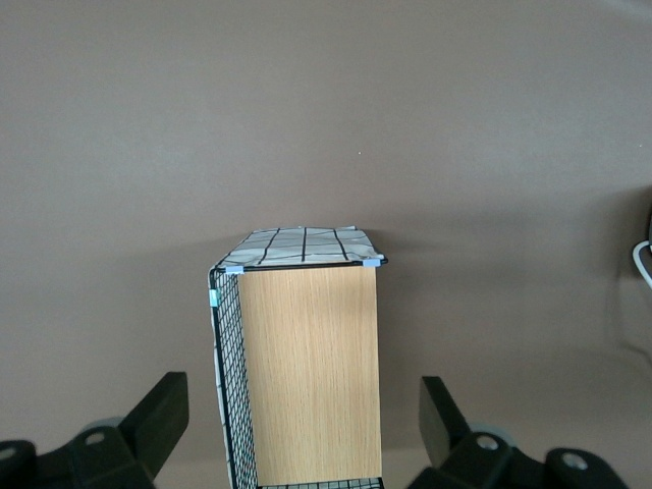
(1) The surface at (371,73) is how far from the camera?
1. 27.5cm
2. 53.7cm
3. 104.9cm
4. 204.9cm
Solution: 2
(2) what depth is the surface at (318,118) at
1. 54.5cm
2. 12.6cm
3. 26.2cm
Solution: 1
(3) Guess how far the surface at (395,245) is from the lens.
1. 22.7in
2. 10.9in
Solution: 1
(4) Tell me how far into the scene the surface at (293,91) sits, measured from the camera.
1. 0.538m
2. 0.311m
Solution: 1
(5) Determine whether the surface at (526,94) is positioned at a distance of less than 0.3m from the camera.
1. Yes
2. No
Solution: 2
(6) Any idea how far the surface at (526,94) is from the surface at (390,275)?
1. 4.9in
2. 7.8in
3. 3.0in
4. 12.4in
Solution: 4
